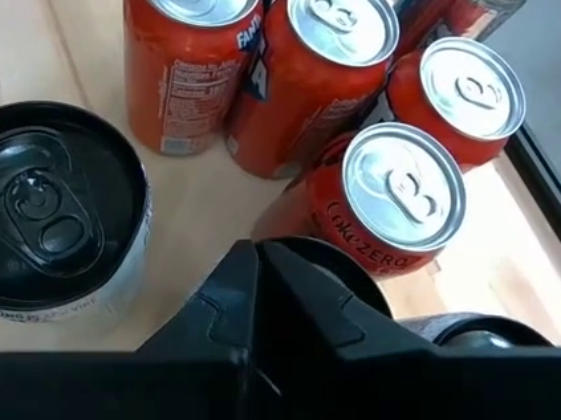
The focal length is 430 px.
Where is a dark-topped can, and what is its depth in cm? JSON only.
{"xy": [33, 204], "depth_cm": 10.7}
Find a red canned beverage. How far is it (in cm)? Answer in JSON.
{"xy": [375, 200], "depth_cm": 16.4}
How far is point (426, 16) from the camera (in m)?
0.231
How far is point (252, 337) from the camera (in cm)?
6.8
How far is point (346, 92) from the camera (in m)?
0.196
